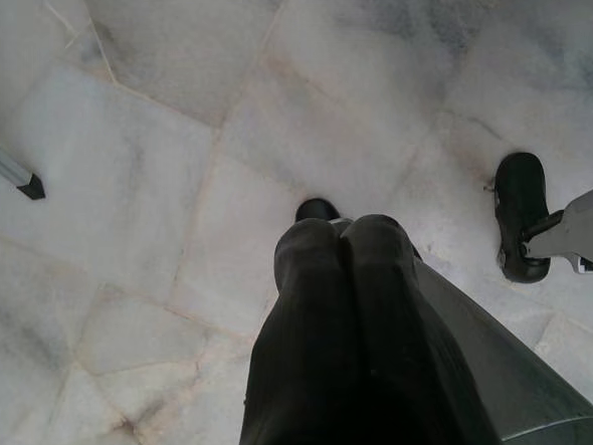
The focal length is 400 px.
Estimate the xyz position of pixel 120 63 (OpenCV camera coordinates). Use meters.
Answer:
(-0.251, -0.226, 0.583)

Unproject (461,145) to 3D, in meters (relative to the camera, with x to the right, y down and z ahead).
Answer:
(0.241, -0.112, 0.584)

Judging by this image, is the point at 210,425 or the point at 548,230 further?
the point at 210,425

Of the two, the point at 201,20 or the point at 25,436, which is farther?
the point at 25,436

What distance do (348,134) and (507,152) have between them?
0.769 ft

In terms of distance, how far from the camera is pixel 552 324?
61.5 centimetres

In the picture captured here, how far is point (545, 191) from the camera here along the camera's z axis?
0.570m

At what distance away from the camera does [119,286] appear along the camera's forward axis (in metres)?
0.629

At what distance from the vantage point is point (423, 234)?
604 mm

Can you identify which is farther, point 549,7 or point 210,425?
point 210,425

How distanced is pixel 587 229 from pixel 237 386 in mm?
525

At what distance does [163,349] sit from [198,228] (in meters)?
0.202

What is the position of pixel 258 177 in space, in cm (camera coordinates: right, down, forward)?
(-5.5, -6.5, 59.9)

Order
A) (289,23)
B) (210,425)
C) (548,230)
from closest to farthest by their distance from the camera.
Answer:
(548,230)
(289,23)
(210,425)

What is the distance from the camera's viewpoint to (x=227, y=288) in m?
0.623

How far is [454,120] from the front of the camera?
0.580m

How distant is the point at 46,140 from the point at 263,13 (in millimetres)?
365

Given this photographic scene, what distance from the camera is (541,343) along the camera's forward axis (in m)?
0.619

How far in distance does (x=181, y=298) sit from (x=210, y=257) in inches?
3.17

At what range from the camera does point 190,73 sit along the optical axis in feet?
1.908

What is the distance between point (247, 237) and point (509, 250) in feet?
1.254

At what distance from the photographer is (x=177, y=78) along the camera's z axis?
0.583 metres

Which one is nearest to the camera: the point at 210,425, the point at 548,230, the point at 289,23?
the point at 548,230
